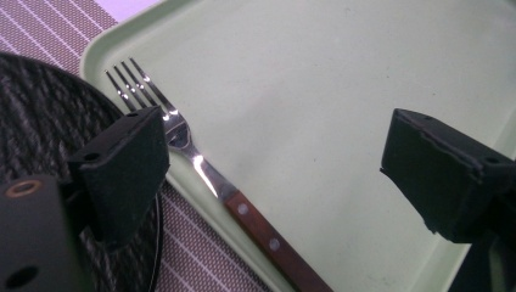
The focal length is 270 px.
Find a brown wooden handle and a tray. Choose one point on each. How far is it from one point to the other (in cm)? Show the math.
Brown wooden handle: at (299, 274), depth ≈ 15.0 cm
Tray: at (285, 76), depth ≈ 20.1 cm
Offset across the image ≈ 12.6 cm
Depth offset = 20.1 - 15.0 = 5.1 cm
Straight-line distance = √(offset across the image² + depth offset²) = √(12.6² + 5.1²) = 13.6 cm
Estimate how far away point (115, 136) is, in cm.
7.7
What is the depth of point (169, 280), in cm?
14.6
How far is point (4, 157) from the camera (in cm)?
14.3
